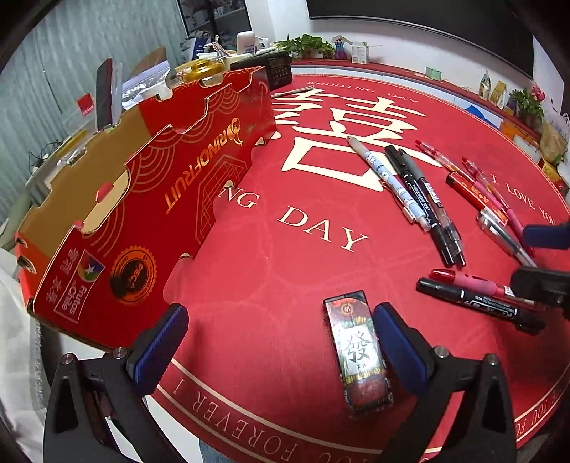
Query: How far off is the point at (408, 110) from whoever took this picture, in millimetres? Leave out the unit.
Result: 271
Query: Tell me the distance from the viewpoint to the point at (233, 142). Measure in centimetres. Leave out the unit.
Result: 17.3
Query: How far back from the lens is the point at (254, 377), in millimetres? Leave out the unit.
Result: 102
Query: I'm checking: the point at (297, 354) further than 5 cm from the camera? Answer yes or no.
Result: Yes
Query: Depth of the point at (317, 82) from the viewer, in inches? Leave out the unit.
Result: 15.9
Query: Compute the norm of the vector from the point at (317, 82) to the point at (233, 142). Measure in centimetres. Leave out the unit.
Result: 39.0
